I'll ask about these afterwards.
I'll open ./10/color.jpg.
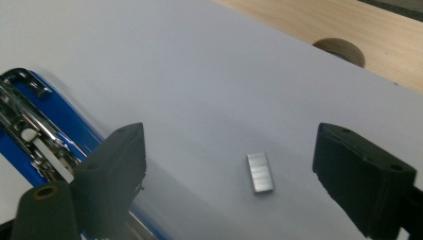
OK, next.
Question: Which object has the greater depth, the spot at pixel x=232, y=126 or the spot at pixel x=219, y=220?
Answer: the spot at pixel x=232, y=126

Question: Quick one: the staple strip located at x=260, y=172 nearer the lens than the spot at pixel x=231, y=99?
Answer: yes

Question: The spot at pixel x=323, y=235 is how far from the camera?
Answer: 13.2 centimetres

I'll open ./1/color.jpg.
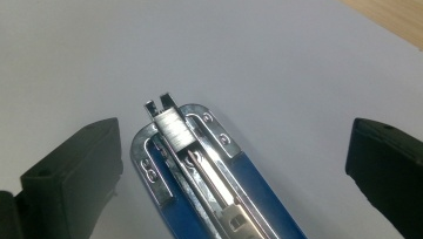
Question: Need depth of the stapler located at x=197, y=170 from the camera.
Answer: 12.4 centimetres

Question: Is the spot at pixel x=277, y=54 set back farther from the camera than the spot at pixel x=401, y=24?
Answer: no

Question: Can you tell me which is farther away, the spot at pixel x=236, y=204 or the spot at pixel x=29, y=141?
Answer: the spot at pixel x=29, y=141

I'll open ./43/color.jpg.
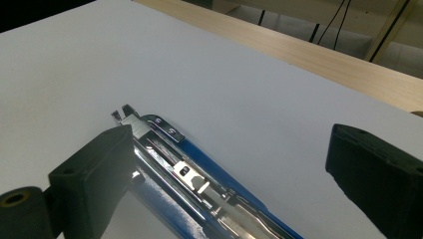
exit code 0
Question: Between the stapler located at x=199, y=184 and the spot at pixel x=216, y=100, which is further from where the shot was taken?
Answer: the spot at pixel x=216, y=100

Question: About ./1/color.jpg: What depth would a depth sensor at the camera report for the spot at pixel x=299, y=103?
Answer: 17.3 centimetres

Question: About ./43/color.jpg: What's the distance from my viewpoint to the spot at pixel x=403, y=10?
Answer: 97.8 centimetres

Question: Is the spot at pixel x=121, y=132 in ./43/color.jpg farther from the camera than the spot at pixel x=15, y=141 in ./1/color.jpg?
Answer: no

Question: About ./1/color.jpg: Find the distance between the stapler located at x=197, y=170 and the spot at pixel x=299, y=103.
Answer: 9.0 centimetres

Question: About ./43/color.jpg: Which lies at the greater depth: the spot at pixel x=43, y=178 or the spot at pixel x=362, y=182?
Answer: the spot at pixel x=43, y=178

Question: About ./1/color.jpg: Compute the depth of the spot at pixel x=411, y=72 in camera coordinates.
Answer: 18.0 centimetres

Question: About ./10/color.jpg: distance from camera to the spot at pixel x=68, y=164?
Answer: 12.9 centimetres

